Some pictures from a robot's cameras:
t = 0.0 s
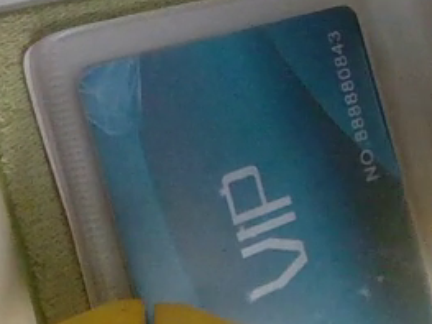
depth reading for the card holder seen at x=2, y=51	9.3 centimetres
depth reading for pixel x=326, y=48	11.5 centimetres
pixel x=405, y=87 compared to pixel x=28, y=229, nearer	pixel x=28, y=229
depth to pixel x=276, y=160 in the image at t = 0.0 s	10.9 centimetres
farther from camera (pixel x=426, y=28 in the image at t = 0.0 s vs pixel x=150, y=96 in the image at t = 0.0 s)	pixel x=426, y=28 in the image at t = 0.0 s
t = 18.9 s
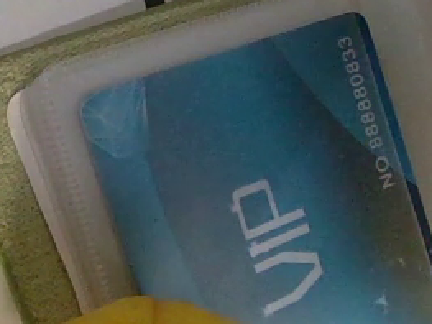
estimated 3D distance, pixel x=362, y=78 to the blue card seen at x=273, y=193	2.7 centimetres
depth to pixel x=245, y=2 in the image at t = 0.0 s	11.0 centimetres
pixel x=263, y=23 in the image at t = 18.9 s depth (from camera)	10.8 centimetres
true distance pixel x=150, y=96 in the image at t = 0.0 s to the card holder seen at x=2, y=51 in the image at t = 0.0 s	2.3 centimetres
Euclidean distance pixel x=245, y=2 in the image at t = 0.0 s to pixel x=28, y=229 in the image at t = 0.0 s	5.2 centimetres
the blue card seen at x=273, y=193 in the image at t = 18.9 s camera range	10.6 centimetres
